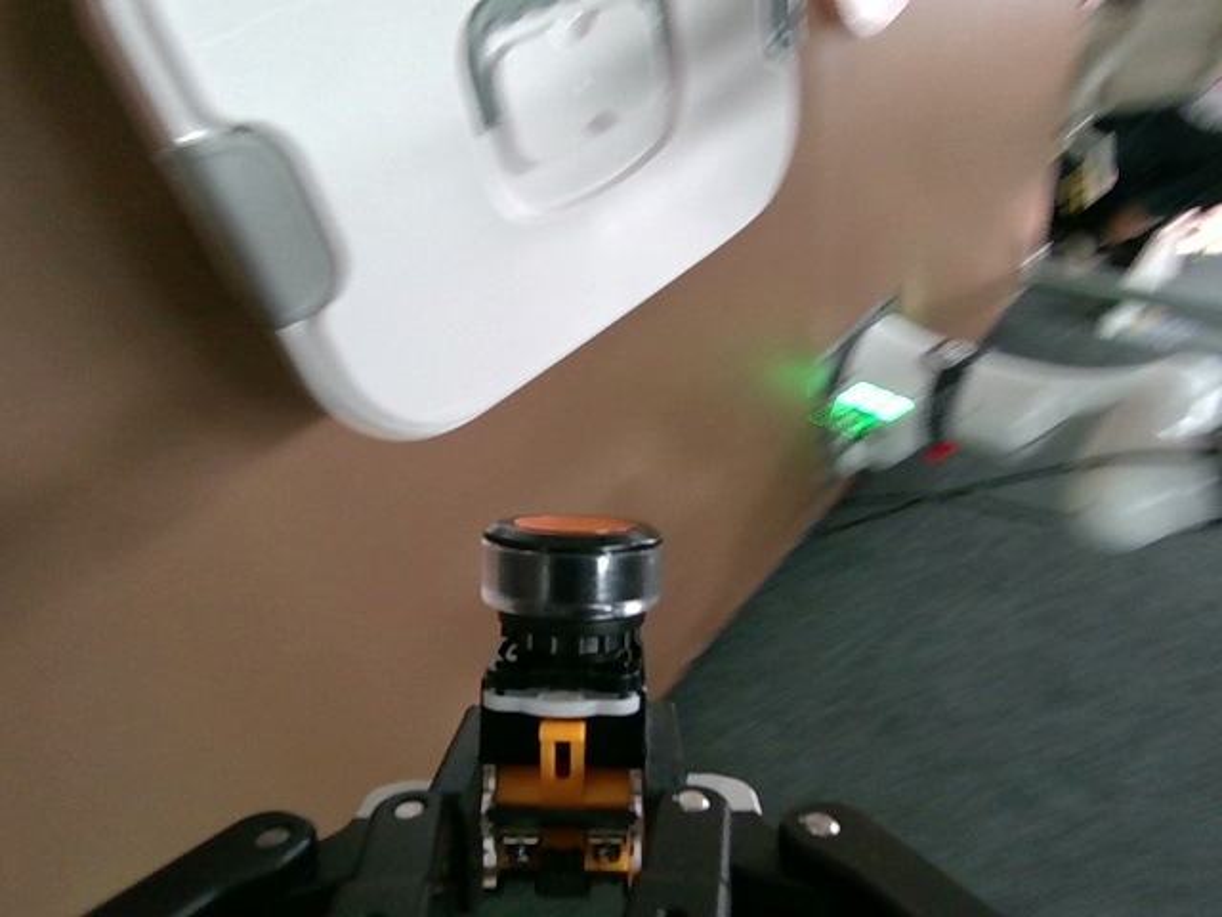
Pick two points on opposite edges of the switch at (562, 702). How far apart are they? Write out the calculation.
Real span: about 2.9 cm
Edge pixels: (482, 700), (645, 706)
Span in the image = sqrt((645 - 482)^2 + (706 - 700)^2) = 163 px
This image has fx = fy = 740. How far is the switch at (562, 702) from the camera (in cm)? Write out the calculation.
Depth = focal length * real span / span in the image = 740 * 2.9 / 163 = 13.2 cm
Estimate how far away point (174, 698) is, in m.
0.457
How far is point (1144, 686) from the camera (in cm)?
87.0
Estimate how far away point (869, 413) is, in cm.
96.4
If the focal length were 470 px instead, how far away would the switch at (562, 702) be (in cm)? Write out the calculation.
Depth = focal length * real span / span in the image = 470 * 2.9 / 163 = 8.4 cm
